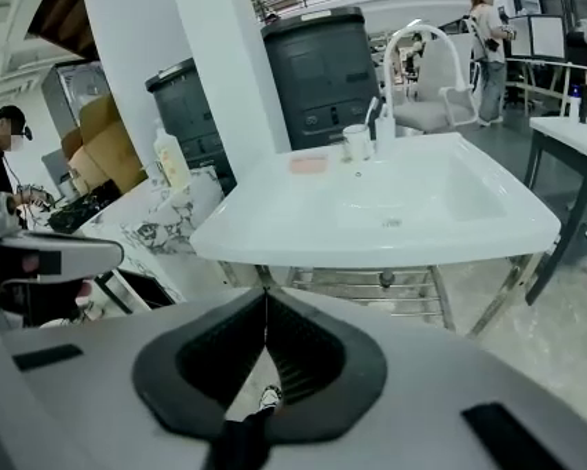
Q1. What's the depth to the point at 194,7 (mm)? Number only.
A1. 385

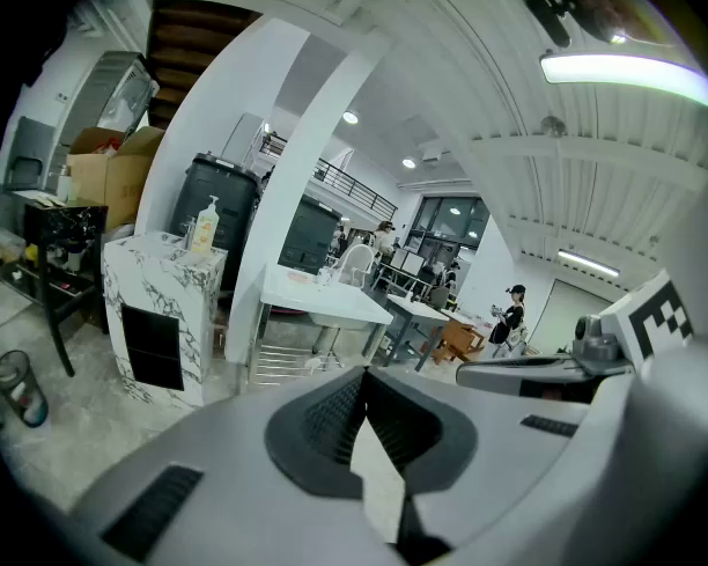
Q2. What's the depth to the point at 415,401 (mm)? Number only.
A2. 63

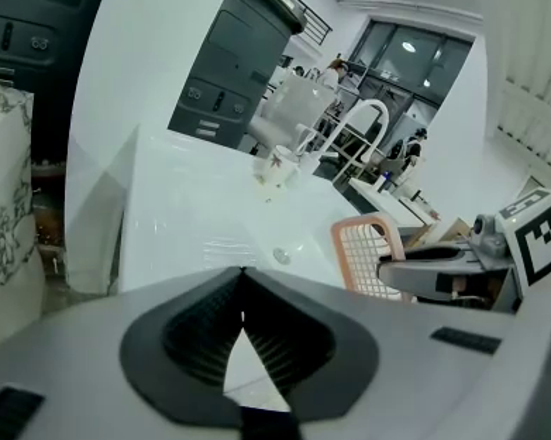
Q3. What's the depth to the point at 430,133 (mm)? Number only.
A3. 4175

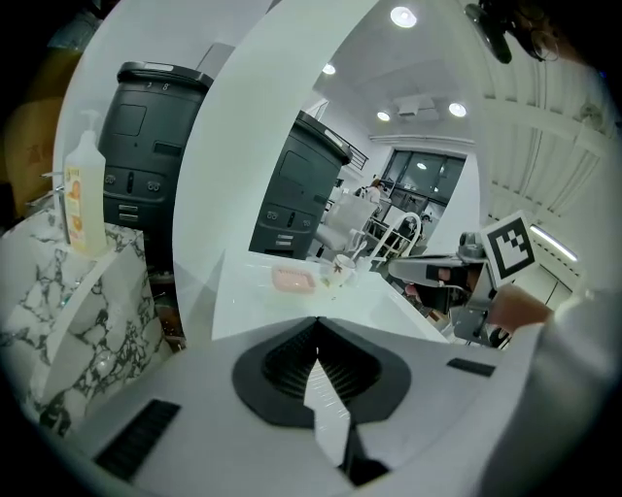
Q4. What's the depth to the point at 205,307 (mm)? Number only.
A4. 434

